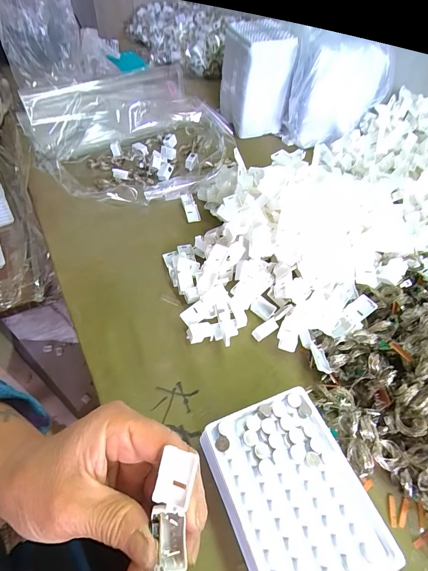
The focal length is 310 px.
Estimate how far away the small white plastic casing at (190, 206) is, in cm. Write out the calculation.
Endpoints: (185, 194), (195, 222)
Physical size ≈ 4.6 cm
Apparent size = √((195 − 185)² + (222 − 194)²) = 30 px
Depth = focal length × physical size / apparent size = 310 × 4.6 / 30 = 47.5 cm
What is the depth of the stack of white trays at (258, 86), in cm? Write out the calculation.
Endpoints: (263, 19), (251, 138)
Physical size ≈ 24.0 cm
Apparent size = √((263 − 251)² + (138 − 19)²) = 120 px
Depth = focal length × physical size / apparent size = 310 × 24.0 / 120 = 62.0 cm
